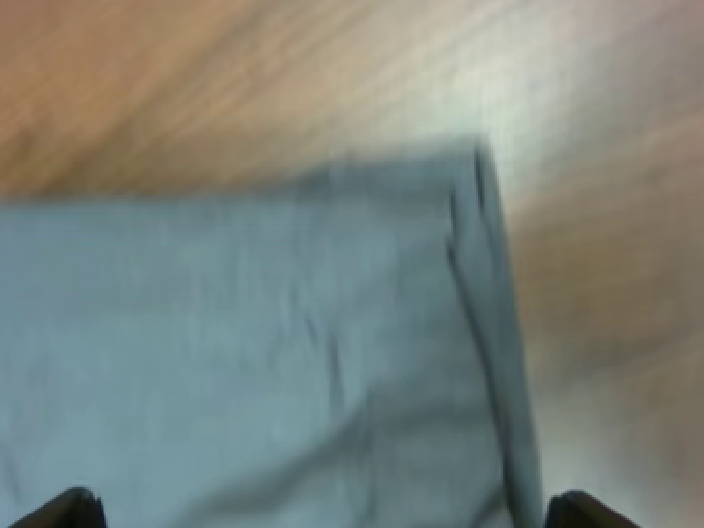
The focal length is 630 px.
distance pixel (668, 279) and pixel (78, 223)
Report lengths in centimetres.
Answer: 26.1 centimetres.
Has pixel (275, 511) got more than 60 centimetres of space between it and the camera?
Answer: No.
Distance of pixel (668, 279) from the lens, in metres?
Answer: 0.239 metres.
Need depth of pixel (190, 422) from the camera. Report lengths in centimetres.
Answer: 30.2 centimetres.
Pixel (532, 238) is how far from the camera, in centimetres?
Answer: 24.9 centimetres.
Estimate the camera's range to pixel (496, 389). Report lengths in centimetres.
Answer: 26.1 centimetres.
